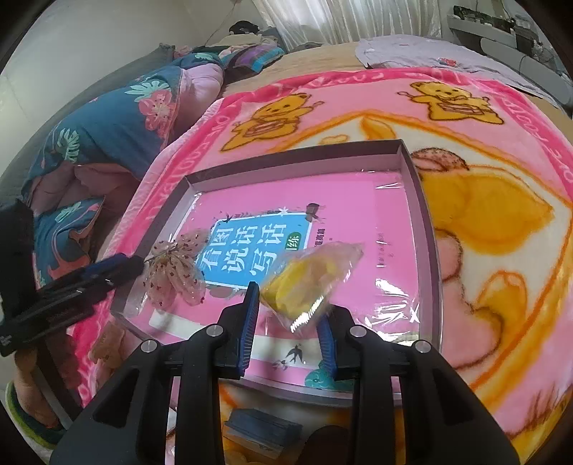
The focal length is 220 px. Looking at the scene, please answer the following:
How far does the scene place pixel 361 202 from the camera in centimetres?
20.4

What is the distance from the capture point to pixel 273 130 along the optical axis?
36.8cm

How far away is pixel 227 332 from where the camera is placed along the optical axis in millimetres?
76

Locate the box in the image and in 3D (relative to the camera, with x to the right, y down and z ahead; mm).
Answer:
(297, 157), at (16, -89, 243)

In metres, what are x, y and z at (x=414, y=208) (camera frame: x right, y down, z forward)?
(0.111, -0.023, 0.163)

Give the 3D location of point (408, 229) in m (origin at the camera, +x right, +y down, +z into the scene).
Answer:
(0.107, -0.005, 0.169)

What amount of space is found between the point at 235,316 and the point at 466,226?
0.20 metres

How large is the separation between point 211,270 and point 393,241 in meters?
0.17

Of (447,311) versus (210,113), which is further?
(210,113)

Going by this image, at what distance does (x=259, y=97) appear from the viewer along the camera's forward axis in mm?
502

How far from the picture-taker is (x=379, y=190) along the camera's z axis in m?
0.20

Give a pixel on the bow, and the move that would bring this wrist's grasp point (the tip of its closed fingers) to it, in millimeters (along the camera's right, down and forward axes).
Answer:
(172, 272), offset (-114, 1, 71)

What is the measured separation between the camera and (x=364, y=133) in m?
0.28

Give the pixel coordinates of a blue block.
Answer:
(265, 426)

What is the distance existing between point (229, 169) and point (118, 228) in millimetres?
312

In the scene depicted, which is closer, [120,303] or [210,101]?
[120,303]

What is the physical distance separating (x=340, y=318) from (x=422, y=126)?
30.8 cm

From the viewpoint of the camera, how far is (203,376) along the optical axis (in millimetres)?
51

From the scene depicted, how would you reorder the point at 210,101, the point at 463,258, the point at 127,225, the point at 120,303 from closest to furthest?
the point at 463,258, the point at 120,303, the point at 127,225, the point at 210,101

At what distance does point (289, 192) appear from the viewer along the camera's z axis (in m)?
0.25
